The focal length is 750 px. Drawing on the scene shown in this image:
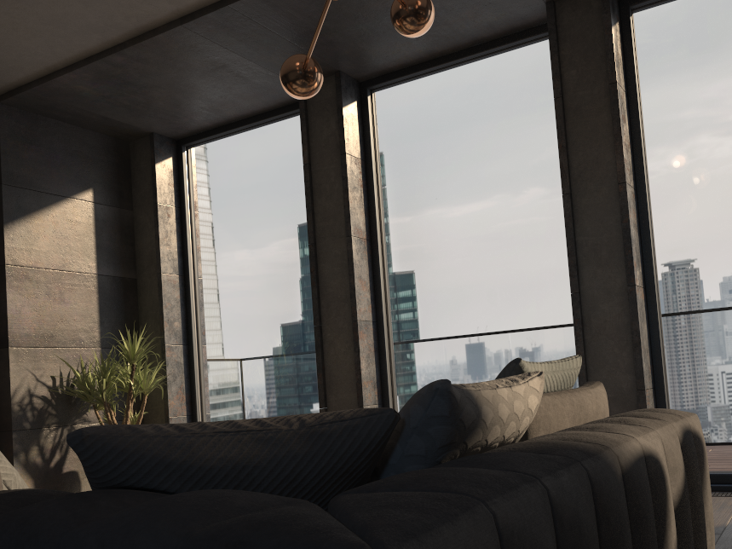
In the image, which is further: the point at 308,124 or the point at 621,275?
the point at 308,124

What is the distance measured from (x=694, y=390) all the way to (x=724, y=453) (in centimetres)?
39

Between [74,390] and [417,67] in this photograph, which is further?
[74,390]

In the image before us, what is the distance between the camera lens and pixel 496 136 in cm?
518

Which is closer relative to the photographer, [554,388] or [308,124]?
[554,388]

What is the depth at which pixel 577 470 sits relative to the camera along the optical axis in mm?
1226

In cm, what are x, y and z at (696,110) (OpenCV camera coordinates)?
(196, -97, 450)

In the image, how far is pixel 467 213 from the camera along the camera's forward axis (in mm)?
5238

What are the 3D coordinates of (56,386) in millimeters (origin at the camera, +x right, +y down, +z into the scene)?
(-2351, 855, 5749)

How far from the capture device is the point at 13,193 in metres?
5.72

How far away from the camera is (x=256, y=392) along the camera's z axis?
240 inches

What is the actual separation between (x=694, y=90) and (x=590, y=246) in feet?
3.62

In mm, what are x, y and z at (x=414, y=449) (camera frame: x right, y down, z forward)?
(84, 301, 1273)

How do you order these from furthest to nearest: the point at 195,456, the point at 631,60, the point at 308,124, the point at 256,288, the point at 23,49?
1. the point at 256,288
2. the point at 308,124
3. the point at 23,49
4. the point at 631,60
5. the point at 195,456

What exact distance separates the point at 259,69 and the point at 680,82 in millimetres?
2791

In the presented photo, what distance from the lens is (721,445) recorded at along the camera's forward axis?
4.22 meters

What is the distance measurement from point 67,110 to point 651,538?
5.63m

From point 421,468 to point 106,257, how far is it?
556 centimetres

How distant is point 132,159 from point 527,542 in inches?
249

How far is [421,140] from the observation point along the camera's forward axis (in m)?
5.49

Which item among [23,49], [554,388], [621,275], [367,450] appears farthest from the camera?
[23,49]

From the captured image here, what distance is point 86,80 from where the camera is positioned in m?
5.47

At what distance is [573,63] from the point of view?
15.3 ft
